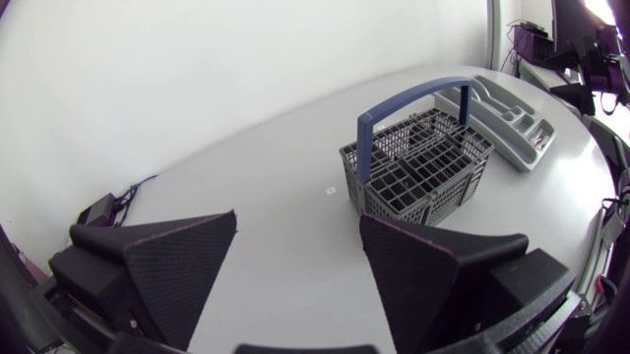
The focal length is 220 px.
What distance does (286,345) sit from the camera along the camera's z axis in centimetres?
23.4

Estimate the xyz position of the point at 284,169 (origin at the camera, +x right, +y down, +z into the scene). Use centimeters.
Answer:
(-4.9, 2.2, 52.1)

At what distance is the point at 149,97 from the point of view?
525mm

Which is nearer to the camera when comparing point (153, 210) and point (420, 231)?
point (420, 231)

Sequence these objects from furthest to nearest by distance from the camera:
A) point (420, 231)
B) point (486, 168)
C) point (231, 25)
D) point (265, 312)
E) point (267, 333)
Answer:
point (231, 25), point (486, 168), point (265, 312), point (267, 333), point (420, 231)

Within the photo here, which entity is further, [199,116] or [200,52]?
[199,116]

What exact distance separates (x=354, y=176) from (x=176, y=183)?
53.6cm

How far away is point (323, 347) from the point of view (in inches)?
8.81

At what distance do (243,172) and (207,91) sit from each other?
0.28 meters

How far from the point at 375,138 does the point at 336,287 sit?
0.24 m

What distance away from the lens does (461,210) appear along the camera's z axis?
0.32m

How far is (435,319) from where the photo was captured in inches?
1.54

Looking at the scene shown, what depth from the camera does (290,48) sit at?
2.045ft

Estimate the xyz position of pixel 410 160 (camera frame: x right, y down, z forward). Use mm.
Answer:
(145, 1, 284)

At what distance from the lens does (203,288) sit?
0.07 m

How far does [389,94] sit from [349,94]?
13.4 centimetres

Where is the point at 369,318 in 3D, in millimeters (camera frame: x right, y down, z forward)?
(88, 218, 243)

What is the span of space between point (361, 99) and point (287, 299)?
60.0cm

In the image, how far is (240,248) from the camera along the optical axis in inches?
15.00

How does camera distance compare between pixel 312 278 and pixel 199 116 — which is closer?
pixel 312 278

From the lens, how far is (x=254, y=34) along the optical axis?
559 mm

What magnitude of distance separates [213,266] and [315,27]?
0.71m

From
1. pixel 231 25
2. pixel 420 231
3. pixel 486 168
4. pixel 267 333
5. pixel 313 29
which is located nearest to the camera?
pixel 420 231
